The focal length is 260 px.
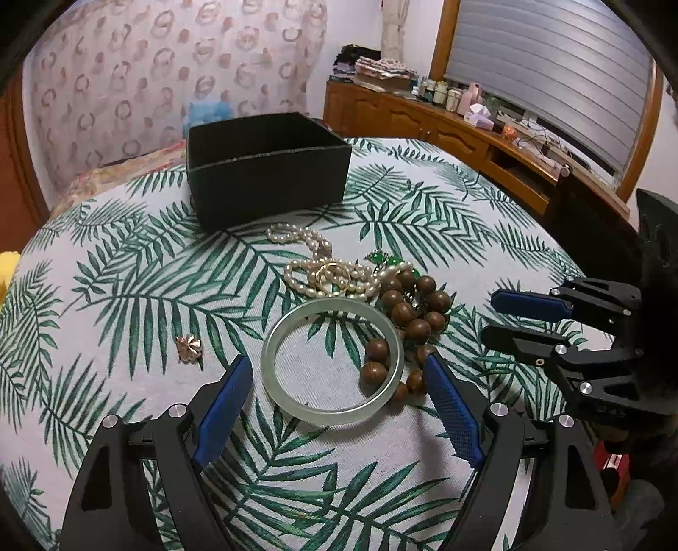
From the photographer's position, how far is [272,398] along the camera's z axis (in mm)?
112

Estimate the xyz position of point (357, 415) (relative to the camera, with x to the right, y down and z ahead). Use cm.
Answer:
(0.9, 5.7, 10.8)

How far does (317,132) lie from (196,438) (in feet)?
0.857

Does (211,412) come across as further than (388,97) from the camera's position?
No

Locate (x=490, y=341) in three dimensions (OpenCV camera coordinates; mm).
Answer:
(88, 31, 131)

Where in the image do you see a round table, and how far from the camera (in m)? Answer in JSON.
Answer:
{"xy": [126, 237], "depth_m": 0.172}

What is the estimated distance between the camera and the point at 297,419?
11.3 cm

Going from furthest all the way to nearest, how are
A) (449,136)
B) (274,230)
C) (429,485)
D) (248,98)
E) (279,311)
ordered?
(248,98)
(449,136)
(274,230)
(279,311)
(429,485)

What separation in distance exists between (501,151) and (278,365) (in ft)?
4.432

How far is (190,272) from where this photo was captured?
0.520ft

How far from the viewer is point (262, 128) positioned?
243 mm

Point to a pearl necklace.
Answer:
(321, 266)

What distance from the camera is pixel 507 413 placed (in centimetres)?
6.5

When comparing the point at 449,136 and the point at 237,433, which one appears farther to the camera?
the point at 449,136

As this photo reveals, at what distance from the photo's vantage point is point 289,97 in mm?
1635

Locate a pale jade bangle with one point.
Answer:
[333,360]

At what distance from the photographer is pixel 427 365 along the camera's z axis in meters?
0.113

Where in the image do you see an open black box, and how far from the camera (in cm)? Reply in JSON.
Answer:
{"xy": [267, 170], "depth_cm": 16.9}

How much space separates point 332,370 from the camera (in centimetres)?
13.2

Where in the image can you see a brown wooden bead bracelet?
(407, 314)

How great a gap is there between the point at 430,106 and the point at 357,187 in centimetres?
148.7

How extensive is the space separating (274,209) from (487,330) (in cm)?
17.7
